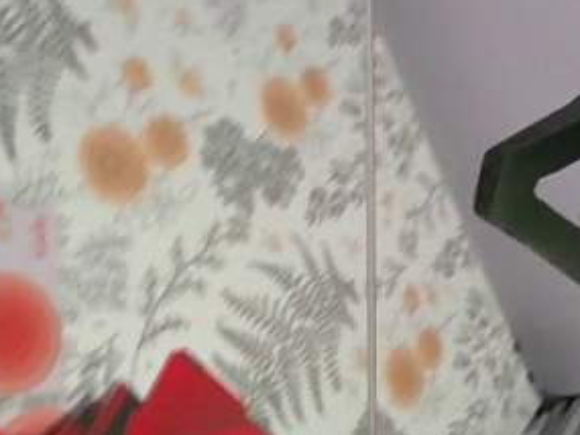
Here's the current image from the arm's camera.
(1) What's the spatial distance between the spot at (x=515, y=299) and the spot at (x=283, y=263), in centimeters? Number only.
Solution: 32
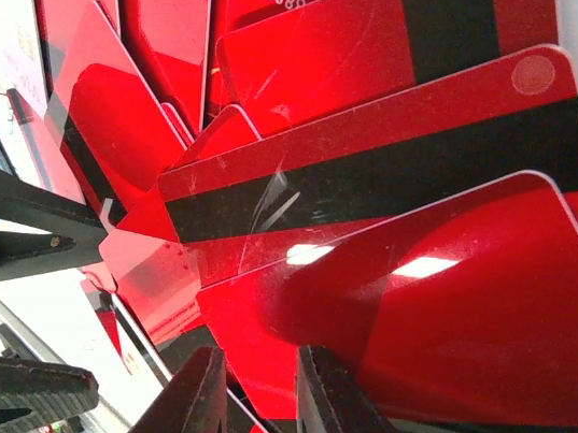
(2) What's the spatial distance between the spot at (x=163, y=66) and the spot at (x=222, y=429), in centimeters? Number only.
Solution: 8
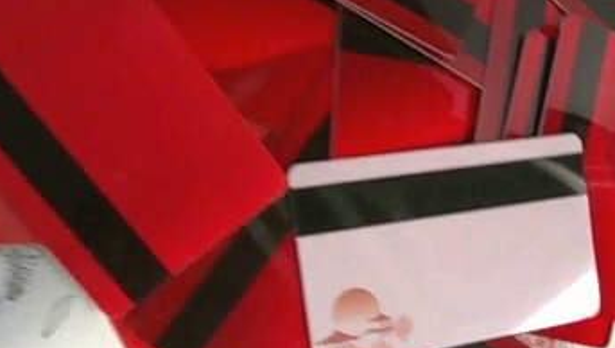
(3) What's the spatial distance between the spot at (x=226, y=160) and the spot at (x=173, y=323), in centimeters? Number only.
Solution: 4
